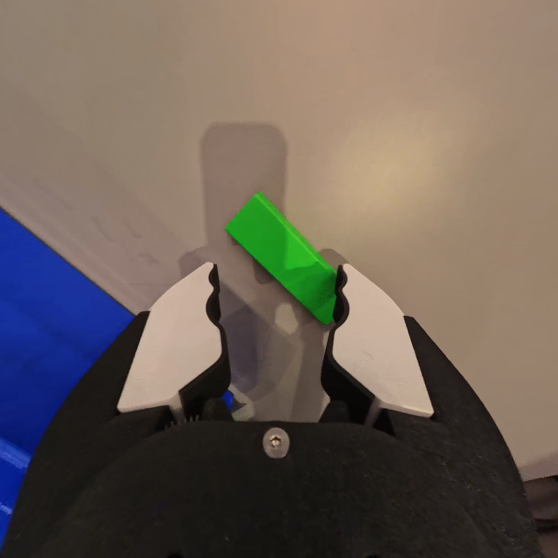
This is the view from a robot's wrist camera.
- Guess how far the spot at (418, 392) is from the lens. Report lengths in centimeters. Number only.
= 6.4
- Guess how far the spot at (393, 407) is from the lens. Report lengths in centimeters. Number only.
= 6.0
- Guess how far the spot at (390, 123) is from the lens. Report lengths in centimeters. Number only.
= 11.9
- Guess how far the spot at (32, 445) is from the lens. Report lengths in centimeters. Number only.
= 10.4
- Guess how far the spot at (362, 196) is from the lens. Report lengths in centimeters. Number only.
= 13.5
- Guess how far the spot at (102, 104) is from the lens. Report lengths in centimeters. Number only.
= 13.4
